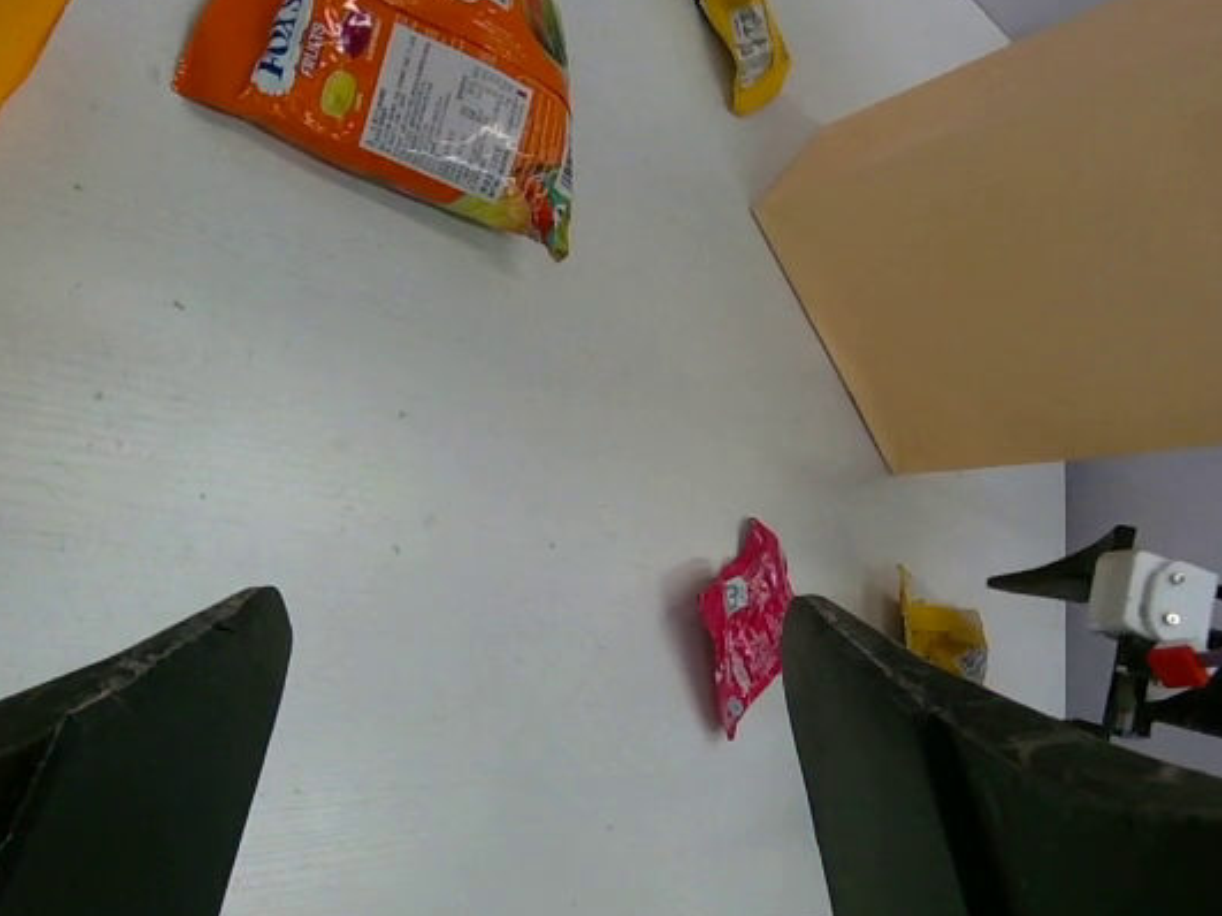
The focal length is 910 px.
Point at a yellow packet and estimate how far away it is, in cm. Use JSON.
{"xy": [751, 42], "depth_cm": 49.8}
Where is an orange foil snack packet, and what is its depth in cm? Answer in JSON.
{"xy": [408, 65], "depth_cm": 34.3}
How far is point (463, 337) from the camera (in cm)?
39.5
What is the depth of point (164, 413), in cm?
31.3
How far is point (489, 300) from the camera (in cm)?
40.4
